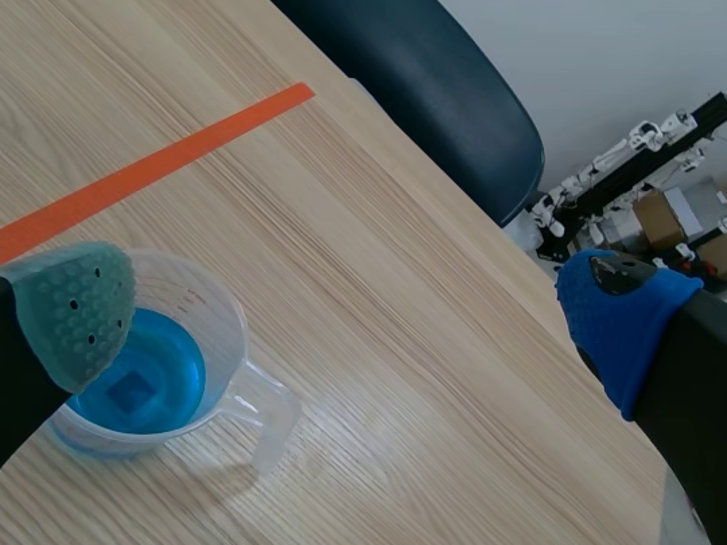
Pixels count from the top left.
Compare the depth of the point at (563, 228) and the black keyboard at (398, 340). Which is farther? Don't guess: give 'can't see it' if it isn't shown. can't see it
Is there a blue cup in this image? (yes/no) yes
